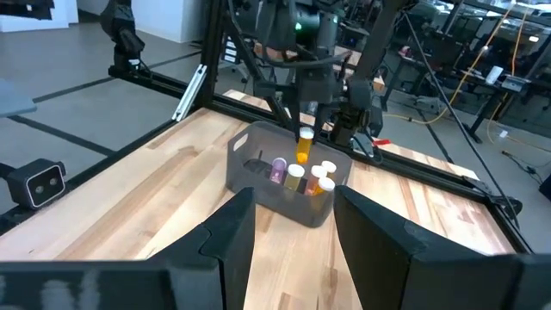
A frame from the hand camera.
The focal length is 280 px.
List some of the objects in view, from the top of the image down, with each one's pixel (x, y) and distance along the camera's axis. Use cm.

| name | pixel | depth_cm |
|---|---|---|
| gray plastic bin | [251, 152] | 54.5 |
| purple bottle | [279, 165] | 52.4 |
| yellow bottle | [295, 172] | 44.6 |
| black camera | [35, 184] | 32.7 |
| yellow bottle | [325, 184] | 43.1 |

